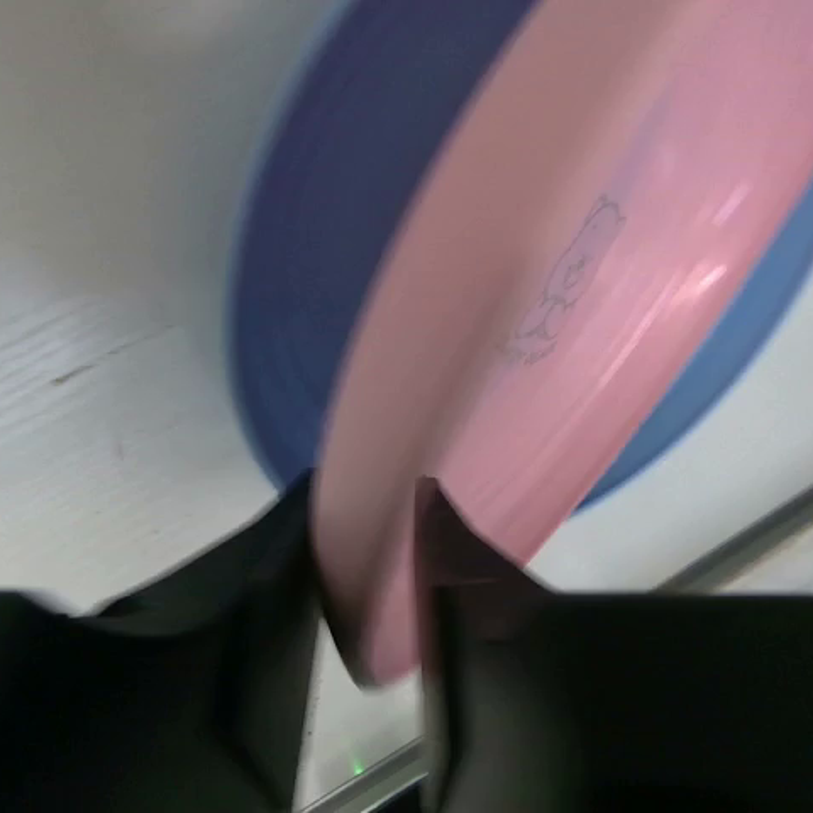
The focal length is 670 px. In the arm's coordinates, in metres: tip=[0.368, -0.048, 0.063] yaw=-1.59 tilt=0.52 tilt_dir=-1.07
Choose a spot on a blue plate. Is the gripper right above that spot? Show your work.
Blue plate: at (397, 68)
Going straight down, the gripper lands at: (299, 386)
Gap right in the picture ≈ 0.028 m
Gap up in the picture ≈ 0.078 m
Picture right, in the arm's axes = (cos(yaw), sin(yaw)) = (cos(-1.59), sin(-1.59)) = (-0.019, -1.000)
Picture up, in the arm's axes = (-sin(yaw), cos(yaw)) = (1.000, -0.019)
Move = gap right × picture right + gap up × picture up = 0.028 × (-0.019, -1.000) + 0.078 × (1.000, -0.019) = (0.077, -0.029) m
Target = tip + move = (0.368, -0.048) + (0.077, -0.029) = (0.445, -0.077) m
Distance to move = √(0.077² + (-0.029)²) = 0.082 m
Lined up (within 0.02 m)? 0.082 ≥ 0.02, so no
